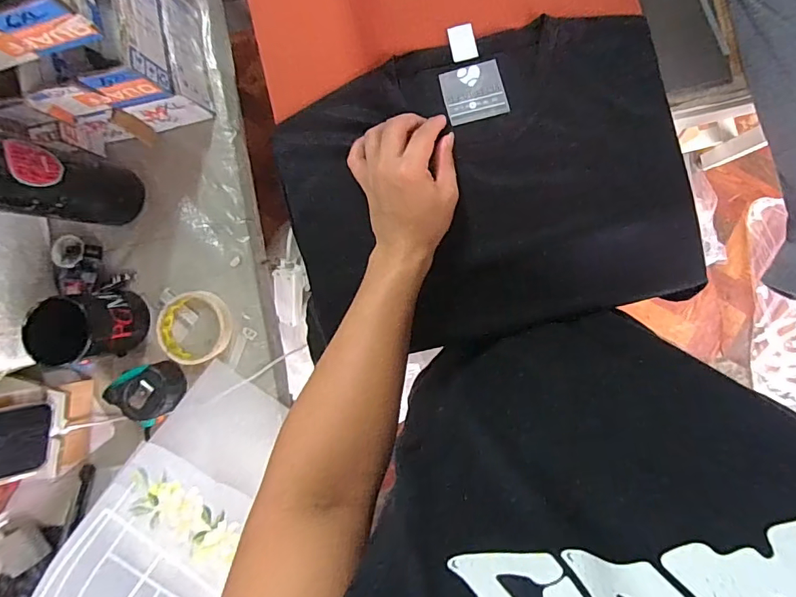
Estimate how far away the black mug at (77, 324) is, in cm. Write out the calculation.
Opposite edges: (21, 337), (150, 316)
Real size ≈ 16.5 cm
Apparent size = √((150 − 21)² + (337 − 316)²) = 131 px
Focal length ≈ 460 px
Distance from the camera = focal length × real size / apparent size = 460 × 16.5 / 131 = 57.9 cm
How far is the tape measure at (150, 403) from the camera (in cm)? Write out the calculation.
Opposite edges: (174, 362), (123, 416)
Real size ≈ 9.6 cm
Apparent size = √((174 − 123)² + (416 − 362)²) = 74 px
Distance from the camera = focal length × real size / apparent size = 460 × 9.6 / 74 = 59.7 cm
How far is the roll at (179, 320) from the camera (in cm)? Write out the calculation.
Opposite edges: (154, 328), (233, 328)
Real size ≈ 10.5 cm
Apparent size = 233 − 154 = 79 px
Distance from the camera = focal length × real size / apparent size = 460 × 10.5 / 79 = 61.1 cm
